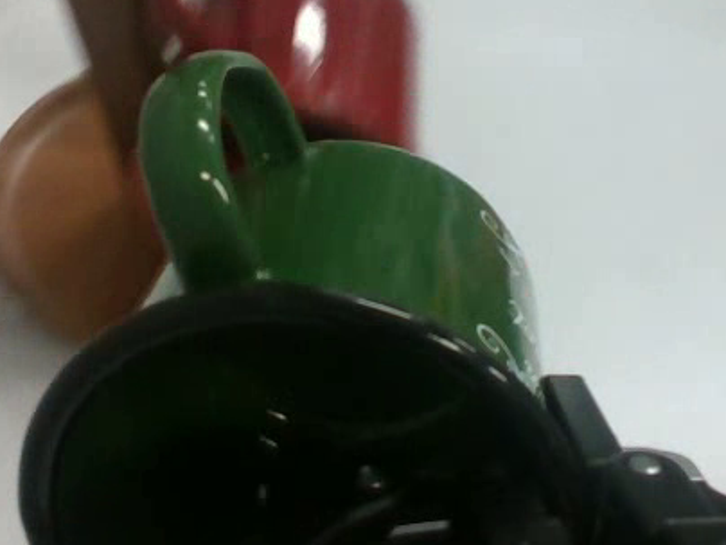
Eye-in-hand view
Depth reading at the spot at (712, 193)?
46.1 centimetres
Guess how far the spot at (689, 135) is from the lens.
47.7 centimetres
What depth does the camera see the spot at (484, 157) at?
47.0 centimetres
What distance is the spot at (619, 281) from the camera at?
43.8 centimetres
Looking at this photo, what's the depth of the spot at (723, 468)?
39.9 centimetres
